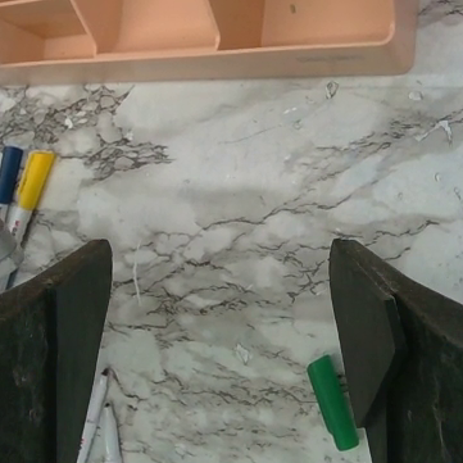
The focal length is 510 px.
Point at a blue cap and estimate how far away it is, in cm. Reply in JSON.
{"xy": [12, 155], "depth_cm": 35.3}
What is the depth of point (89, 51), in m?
0.32
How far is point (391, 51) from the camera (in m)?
0.21
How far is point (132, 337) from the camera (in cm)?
30.0
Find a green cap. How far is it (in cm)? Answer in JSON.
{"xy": [336, 414], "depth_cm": 23.0}
